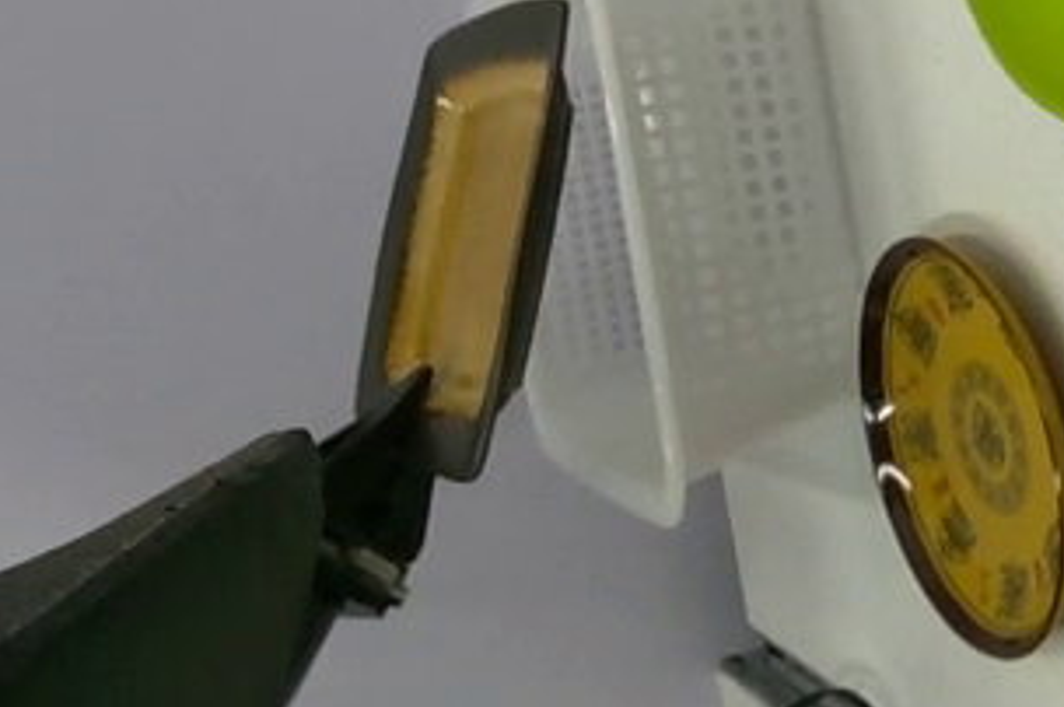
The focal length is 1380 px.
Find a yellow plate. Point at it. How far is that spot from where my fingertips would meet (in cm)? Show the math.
Where the fingertips would meet: at (723, 464), depth: about 14.9 cm
Yellow plate: at (960, 404), depth: about 50.6 cm
Forward = object depth - fingertip depth = 50.6 - 14.9 = 35.7 cm
Right of the fingertips: about 8.2 cm
Down from the fingertips: about 3.4 cm
Straight-line distance = sqrt(forward^2 + right^2 + down^2) = sqrt(35.7^2 + 8.2^2 + 3.4^2) = 36.8 cm
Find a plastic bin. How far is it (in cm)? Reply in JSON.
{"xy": [698, 316], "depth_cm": 52.8}
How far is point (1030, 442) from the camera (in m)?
0.46
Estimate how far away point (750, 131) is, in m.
0.55
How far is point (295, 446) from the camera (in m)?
0.14
